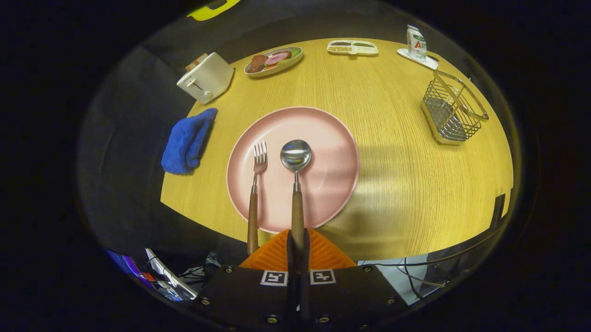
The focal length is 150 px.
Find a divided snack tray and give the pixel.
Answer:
(352, 47)

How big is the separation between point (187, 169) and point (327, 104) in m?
0.332

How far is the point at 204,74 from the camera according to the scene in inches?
10.56

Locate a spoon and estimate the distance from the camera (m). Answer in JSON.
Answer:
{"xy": [296, 155], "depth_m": 0.192}

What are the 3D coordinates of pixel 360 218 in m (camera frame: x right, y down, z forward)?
(0.075, 0.065, 0.165)

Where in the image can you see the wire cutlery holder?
(453, 108)

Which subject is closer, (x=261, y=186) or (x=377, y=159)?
(x=377, y=159)

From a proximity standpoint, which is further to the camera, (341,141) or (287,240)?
(341,141)

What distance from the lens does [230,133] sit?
0.944ft

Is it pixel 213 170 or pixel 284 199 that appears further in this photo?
pixel 213 170

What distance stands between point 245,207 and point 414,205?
0.757 ft

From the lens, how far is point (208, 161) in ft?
0.939

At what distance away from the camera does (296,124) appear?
226 mm

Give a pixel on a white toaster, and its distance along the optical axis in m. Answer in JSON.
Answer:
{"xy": [205, 77], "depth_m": 0.278}

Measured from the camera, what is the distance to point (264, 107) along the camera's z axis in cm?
28.1

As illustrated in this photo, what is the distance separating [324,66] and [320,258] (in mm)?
421

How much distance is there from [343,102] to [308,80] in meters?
0.121

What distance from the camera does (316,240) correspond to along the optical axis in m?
0.117

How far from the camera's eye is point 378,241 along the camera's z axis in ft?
0.481

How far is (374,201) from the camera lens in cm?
16.7

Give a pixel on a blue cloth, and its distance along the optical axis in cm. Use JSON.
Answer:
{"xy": [187, 140], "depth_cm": 26.1}

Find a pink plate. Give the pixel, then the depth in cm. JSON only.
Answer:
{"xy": [332, 138], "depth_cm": 19.9}

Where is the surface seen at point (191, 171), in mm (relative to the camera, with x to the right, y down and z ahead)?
(-260, -1, 301)
